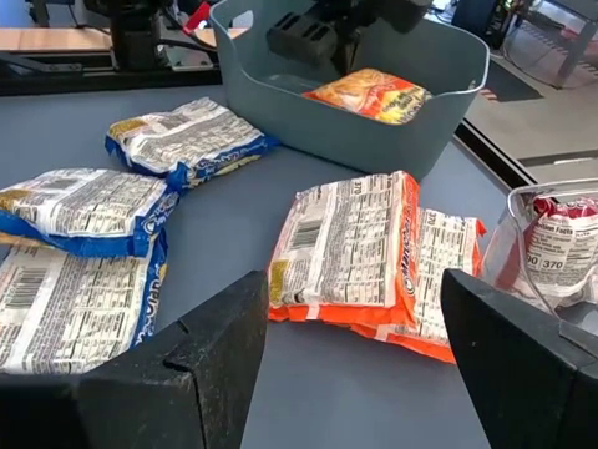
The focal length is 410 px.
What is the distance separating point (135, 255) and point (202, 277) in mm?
62

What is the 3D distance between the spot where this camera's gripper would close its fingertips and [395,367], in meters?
0.198

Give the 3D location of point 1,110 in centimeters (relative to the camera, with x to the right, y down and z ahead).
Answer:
(-31.2, -12.0, 44.2)

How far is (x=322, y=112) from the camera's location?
1.280 ft

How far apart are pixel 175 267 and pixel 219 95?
274mm

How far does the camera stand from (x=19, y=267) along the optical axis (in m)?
0.271

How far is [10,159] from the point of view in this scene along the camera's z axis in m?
0.389

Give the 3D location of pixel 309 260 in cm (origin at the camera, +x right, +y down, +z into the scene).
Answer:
(0.8, 2.5, 29.0)

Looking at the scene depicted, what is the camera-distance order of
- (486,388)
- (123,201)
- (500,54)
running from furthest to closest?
(500,54) → (123,201) → (486,388)

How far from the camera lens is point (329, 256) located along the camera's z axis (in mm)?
286

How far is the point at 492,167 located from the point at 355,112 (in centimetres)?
20.4

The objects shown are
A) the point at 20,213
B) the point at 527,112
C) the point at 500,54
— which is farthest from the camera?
the point at 500,54

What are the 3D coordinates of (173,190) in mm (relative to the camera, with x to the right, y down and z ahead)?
(-105, -29, 350)

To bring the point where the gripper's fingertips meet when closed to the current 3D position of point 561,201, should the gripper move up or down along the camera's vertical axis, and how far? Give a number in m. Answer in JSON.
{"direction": "up", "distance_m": 0.034}

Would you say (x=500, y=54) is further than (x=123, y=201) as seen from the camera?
Yes

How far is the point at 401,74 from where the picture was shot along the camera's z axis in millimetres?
504

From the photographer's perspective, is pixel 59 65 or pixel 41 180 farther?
pixel 59 65

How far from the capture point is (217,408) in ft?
0.230

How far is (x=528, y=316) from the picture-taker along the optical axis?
74 mm

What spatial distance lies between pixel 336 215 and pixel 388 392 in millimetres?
131

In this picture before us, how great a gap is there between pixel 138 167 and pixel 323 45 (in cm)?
19.1

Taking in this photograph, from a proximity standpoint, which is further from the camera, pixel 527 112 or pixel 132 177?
pixel 527 112

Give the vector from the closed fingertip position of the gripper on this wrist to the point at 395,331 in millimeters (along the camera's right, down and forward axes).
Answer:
(49, 55, 166)

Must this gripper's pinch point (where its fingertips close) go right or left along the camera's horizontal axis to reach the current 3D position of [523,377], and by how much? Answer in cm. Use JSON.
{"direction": "right", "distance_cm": 2.2}

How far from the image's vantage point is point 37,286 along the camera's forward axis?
0.264 metres

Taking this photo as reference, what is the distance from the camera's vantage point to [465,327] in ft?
0.295

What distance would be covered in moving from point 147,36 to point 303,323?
0.384 metres
